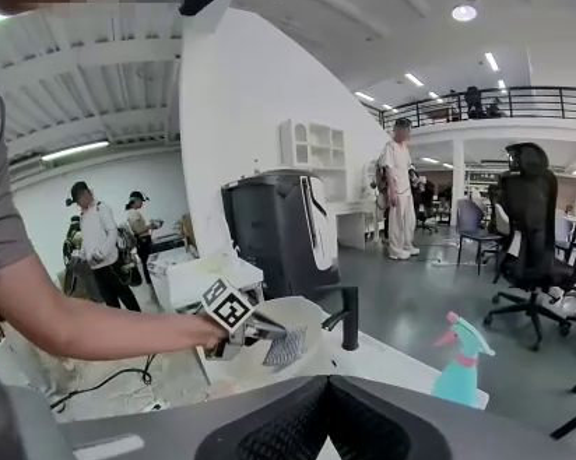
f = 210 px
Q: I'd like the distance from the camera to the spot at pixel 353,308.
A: 0.480 m
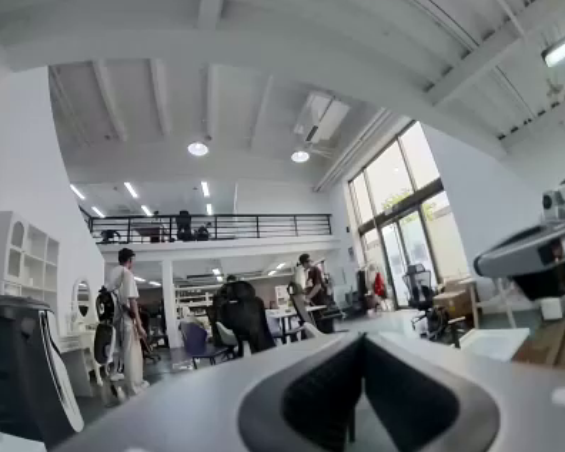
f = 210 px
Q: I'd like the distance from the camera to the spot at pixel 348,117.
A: 5.613 m
